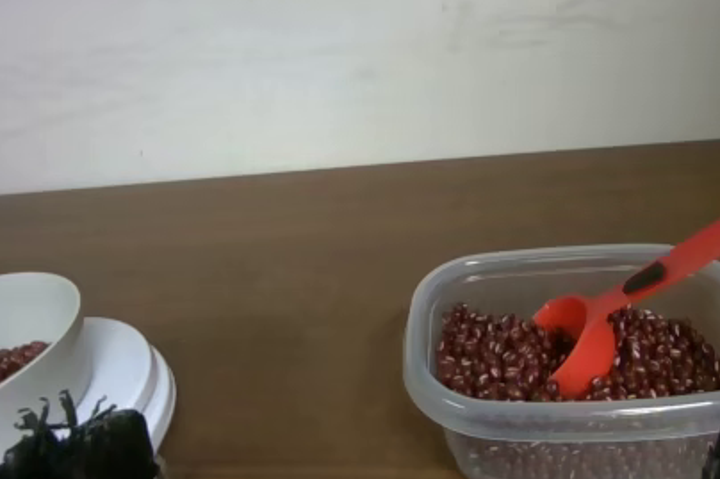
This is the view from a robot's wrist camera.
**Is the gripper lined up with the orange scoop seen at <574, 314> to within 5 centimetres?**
No

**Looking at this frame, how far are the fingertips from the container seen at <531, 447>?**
~16.0 centimetres

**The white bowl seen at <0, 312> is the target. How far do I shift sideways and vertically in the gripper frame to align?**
Left 24.7 centimetres, down 10.3 centimetres

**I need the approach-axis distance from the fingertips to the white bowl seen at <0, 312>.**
~20.2 centimetres

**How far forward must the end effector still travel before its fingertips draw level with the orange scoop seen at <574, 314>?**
~18.5 centimetres

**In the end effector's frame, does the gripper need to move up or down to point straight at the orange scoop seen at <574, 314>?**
Down

